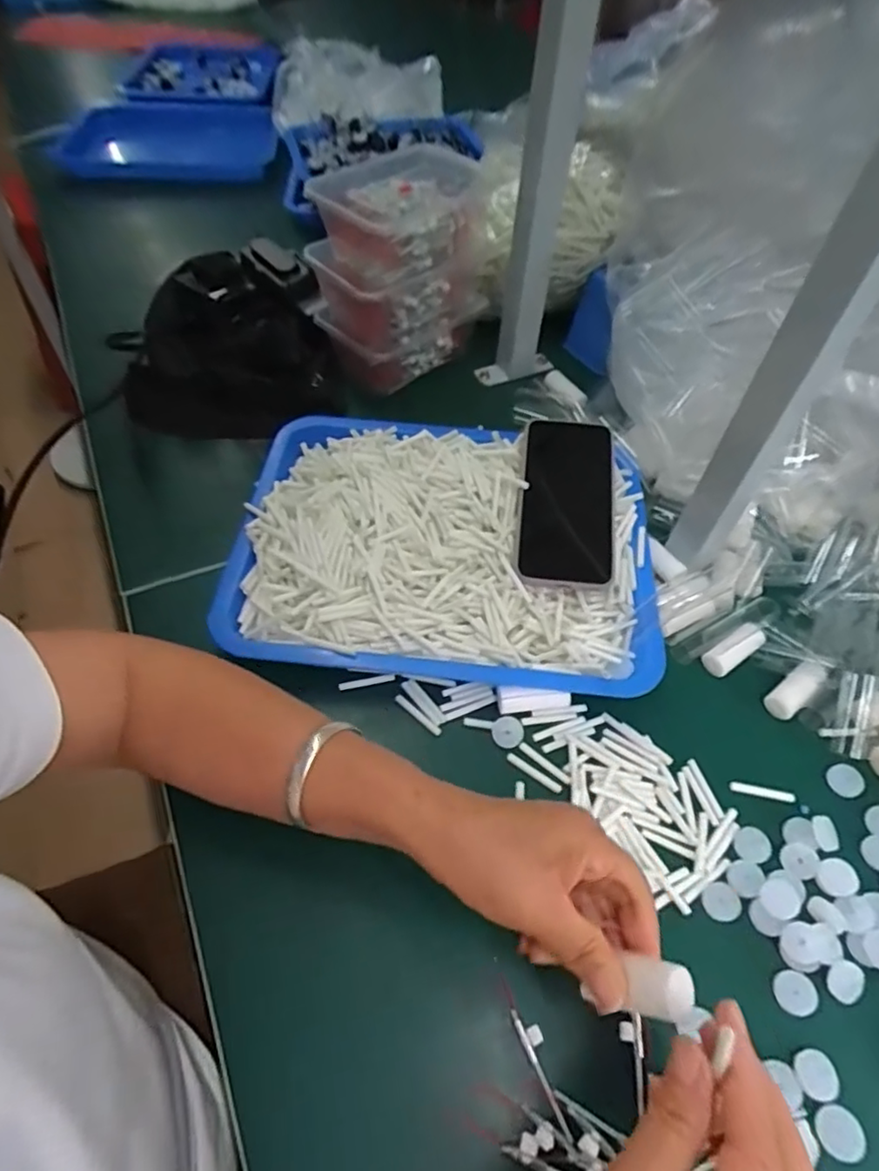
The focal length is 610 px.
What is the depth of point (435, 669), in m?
0.46
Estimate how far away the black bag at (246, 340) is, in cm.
59.7
